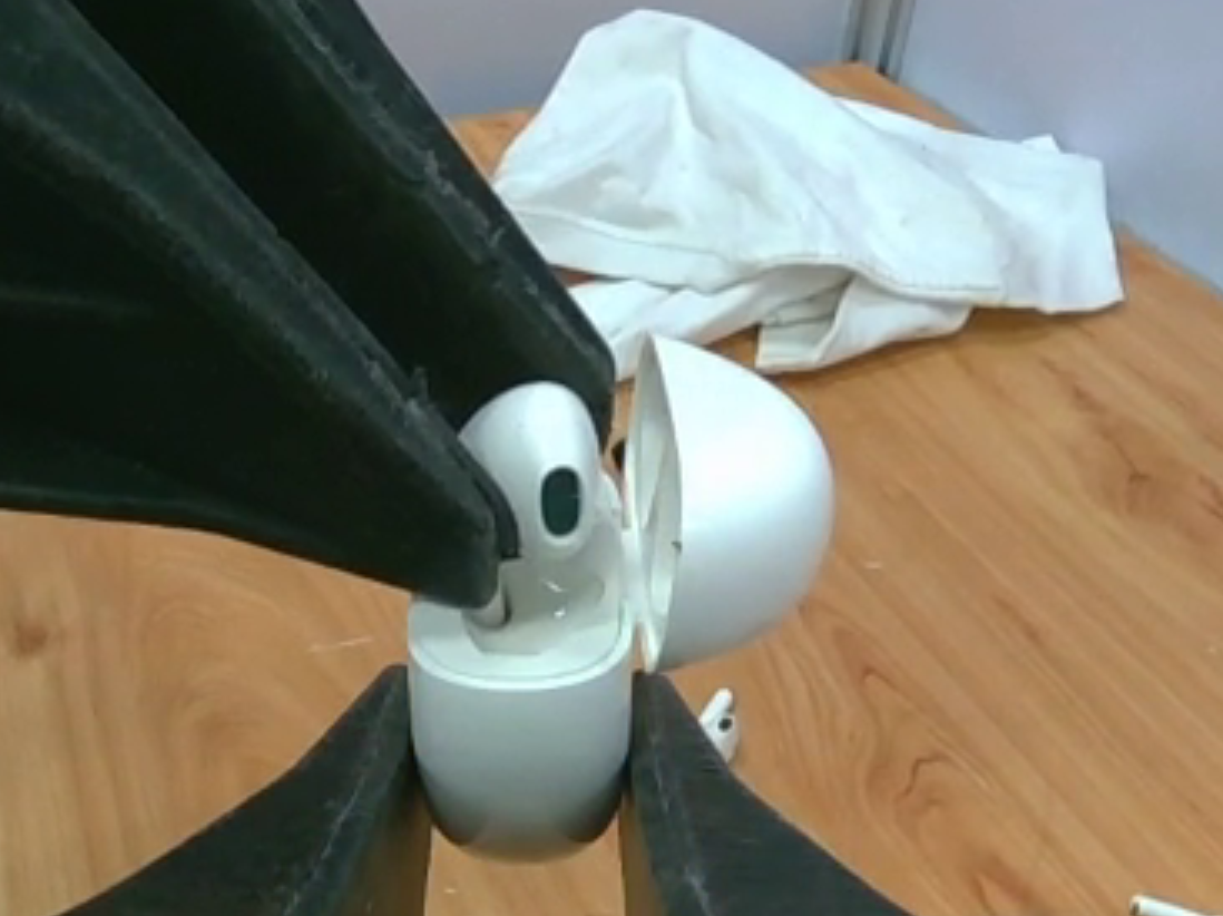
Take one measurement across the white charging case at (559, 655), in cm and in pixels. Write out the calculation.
Actual span ~ 5.0 cm
Endpoints: (431, 803), (786, 394)
Apparent span = sqrt((786 - 431)**2 + (803 - 394)**2) = 542 px
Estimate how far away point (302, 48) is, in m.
0.107
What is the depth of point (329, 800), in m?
0.103
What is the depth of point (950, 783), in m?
0.418
